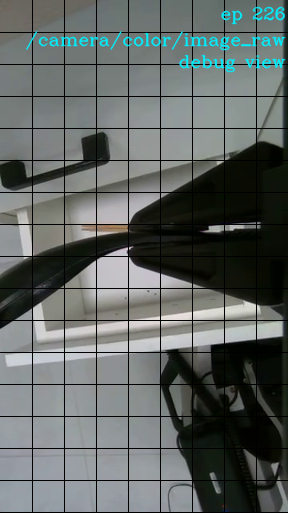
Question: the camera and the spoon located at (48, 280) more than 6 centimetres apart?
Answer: Yes.

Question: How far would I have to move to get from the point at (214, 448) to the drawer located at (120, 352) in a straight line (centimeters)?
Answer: 40.1 centimetres.

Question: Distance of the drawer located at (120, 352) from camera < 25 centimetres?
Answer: No.

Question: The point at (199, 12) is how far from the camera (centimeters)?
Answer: 11.5 centimetres.

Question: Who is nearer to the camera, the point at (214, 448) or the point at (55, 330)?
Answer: The point at (55, 330).

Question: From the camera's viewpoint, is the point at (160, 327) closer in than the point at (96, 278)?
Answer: Yes.

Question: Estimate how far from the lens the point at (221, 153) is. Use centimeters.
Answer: 28.4 centimetres.

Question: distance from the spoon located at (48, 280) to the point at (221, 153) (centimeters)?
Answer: 25.0 centimetres.

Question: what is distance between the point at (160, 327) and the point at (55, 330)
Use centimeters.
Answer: 15.9 centimetres.

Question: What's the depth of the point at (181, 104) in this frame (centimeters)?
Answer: 18.1 centimetres.

